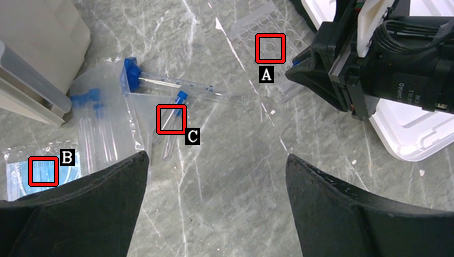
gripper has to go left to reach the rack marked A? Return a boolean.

false

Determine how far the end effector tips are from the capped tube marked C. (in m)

0.203 m

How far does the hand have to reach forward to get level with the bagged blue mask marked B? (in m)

0.070 m

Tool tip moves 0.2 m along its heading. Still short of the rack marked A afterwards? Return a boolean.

true

